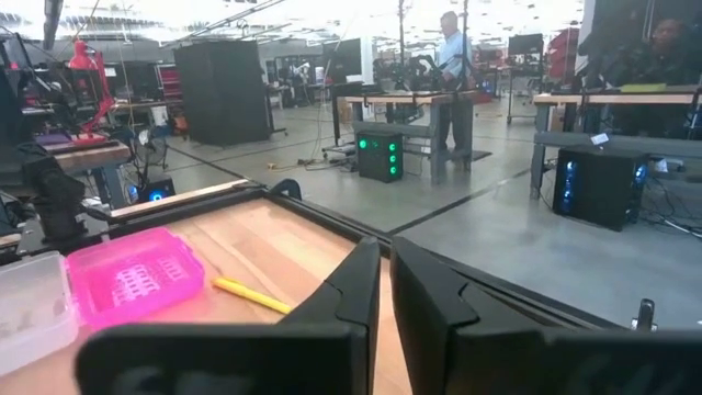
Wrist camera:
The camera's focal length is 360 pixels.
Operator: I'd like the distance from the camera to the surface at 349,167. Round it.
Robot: approx. 14ft
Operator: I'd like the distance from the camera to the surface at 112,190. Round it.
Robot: approx. 6ft
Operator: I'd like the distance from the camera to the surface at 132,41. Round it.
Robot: approx. 15ft
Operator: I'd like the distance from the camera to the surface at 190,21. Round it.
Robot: approx. 16ft
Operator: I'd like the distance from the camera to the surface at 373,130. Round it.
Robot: approx. 12ft
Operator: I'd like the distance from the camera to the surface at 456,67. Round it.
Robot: approx. 12ft
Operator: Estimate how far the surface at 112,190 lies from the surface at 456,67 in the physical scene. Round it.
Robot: approx. 10ft
